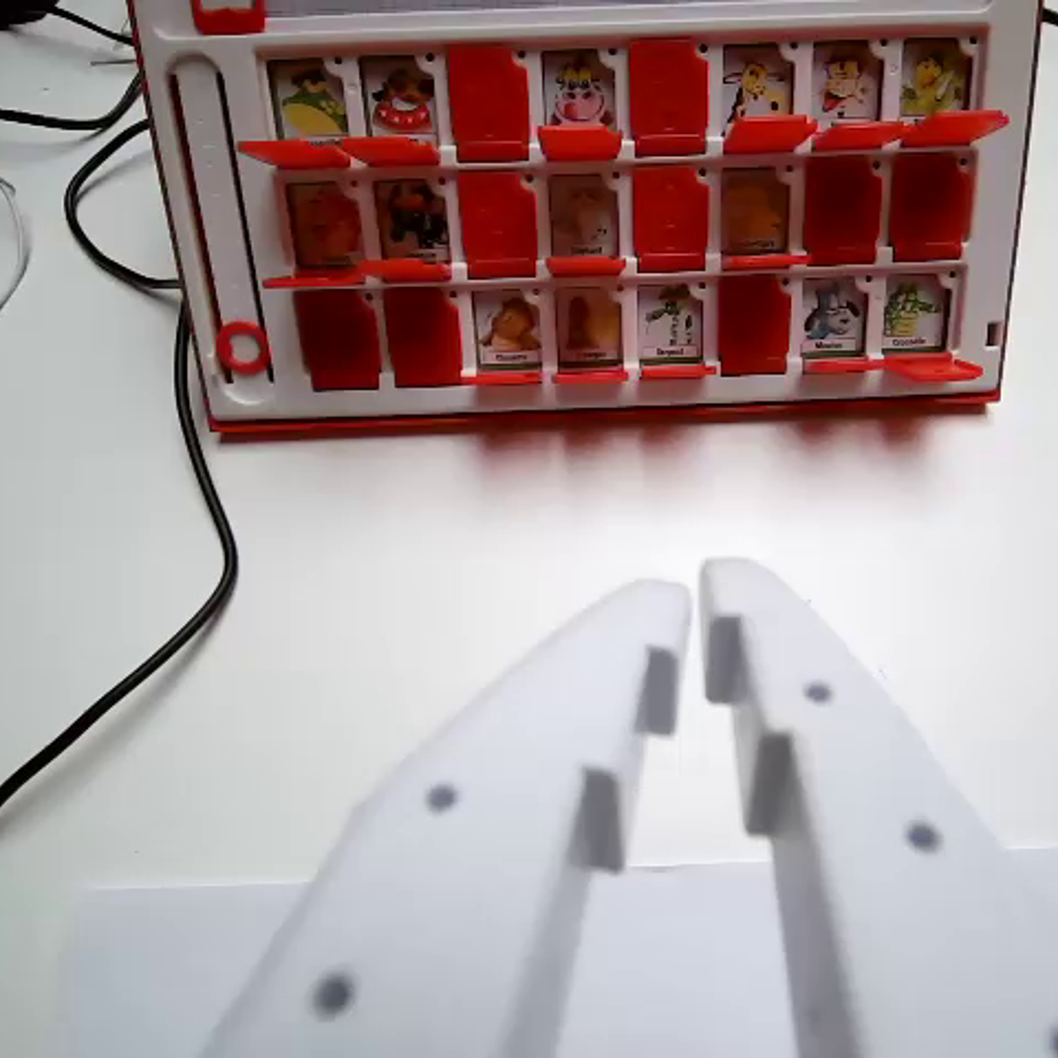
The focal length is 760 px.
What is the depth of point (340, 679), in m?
0.255
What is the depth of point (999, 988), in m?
0.050
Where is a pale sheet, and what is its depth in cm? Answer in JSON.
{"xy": [144, 968], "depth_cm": 21.2}
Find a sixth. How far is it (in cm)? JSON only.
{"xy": [752, 325], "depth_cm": 29.1}
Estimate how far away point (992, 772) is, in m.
0.238
